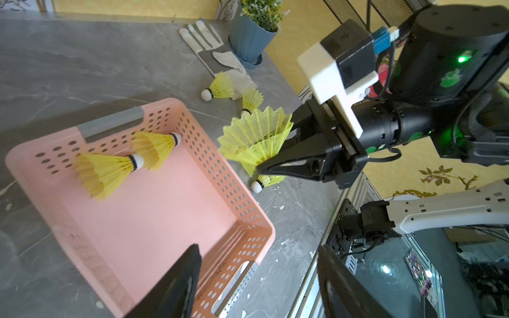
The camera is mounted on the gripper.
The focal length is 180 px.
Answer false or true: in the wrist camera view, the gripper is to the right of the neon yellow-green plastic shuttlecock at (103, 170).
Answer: true
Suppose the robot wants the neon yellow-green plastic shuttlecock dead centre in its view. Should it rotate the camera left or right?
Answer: left
